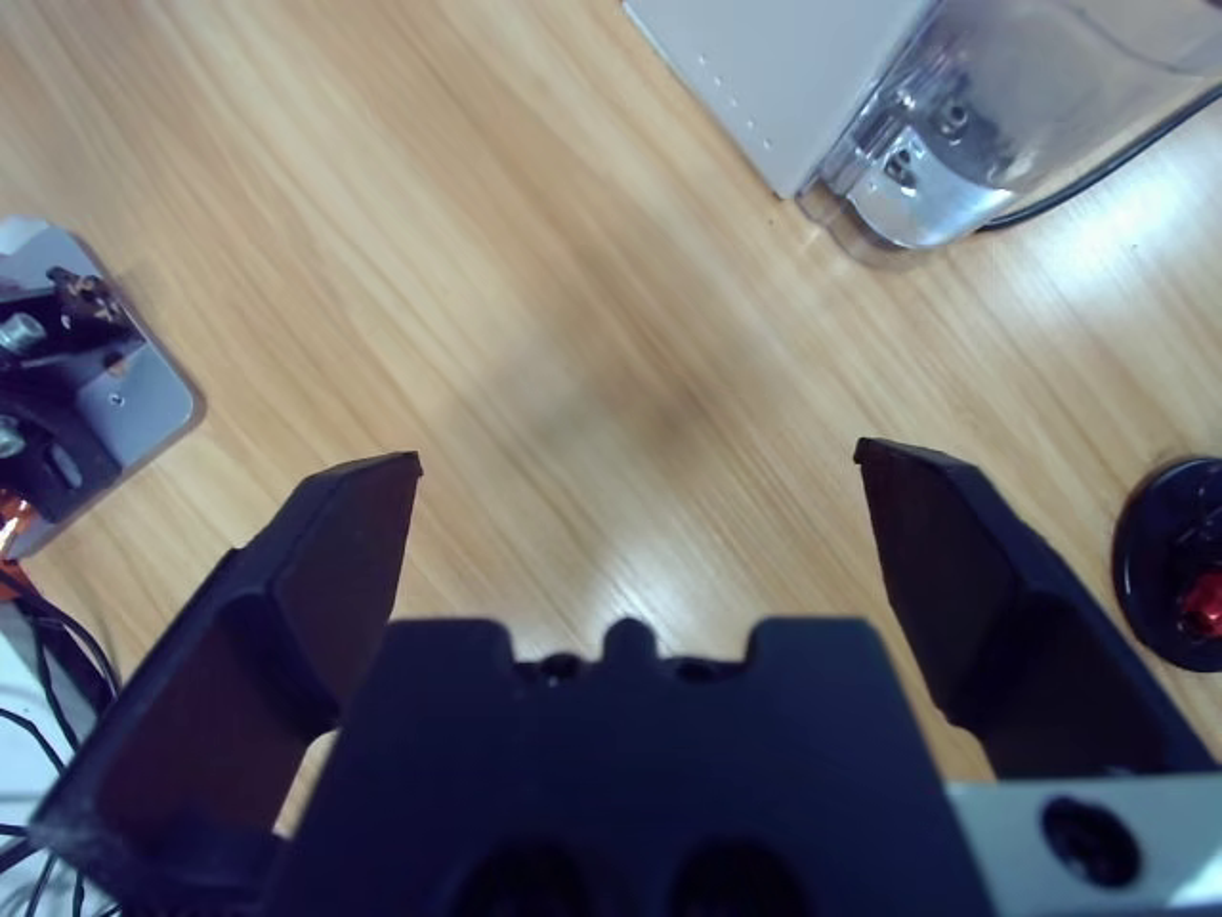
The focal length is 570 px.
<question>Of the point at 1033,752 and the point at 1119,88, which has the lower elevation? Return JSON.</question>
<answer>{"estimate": "point at 1119,88"}</answer>
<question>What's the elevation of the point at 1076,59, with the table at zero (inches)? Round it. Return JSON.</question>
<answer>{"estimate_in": 5}</answer>
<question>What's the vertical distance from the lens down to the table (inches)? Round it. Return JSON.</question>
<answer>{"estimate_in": 10}</answer>
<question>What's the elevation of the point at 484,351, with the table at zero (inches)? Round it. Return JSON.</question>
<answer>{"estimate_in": 0}</answer>
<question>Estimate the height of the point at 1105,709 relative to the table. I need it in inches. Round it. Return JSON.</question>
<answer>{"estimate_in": 8}</answer>
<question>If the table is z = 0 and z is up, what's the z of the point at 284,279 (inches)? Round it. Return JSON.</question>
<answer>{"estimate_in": 0}</answer>
